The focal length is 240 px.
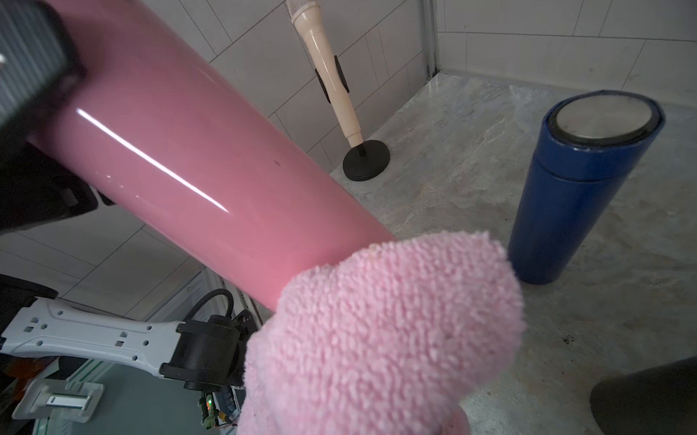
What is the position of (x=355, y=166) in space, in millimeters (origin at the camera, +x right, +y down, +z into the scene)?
(43, -147, 600)

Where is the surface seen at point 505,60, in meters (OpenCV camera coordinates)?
(0.355, -0.336, 0.515)

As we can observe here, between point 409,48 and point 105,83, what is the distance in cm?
78.7

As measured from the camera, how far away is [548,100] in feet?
1.621

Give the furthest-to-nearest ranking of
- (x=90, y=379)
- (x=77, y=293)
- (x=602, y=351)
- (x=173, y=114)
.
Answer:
1. (x=90, y=379)
2. (x=77, y=293)
3. (x=602, y=351)
4. (x=173, y=114)

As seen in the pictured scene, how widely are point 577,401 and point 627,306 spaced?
0.124 meters

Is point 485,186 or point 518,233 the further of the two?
point 485,186

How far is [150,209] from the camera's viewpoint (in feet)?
0.271

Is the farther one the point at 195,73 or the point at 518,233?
the point at 518,233

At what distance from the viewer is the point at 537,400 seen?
280 mm

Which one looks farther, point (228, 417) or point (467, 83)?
point (467, 83)

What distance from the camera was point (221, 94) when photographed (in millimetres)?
82

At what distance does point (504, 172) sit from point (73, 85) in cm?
54.2

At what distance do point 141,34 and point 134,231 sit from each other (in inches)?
23.64

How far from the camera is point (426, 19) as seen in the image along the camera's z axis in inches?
23.63

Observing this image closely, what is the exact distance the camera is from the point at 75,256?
0.496 meters

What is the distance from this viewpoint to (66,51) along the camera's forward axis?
6.4 cm

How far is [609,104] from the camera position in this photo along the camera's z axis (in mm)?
184

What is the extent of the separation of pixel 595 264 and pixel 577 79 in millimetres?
337

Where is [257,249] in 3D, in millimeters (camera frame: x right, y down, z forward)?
(-27, 6, 81)

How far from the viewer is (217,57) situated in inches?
18.47

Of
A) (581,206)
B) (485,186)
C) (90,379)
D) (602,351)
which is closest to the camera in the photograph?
(581,206)

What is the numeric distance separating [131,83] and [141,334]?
0.361 metres
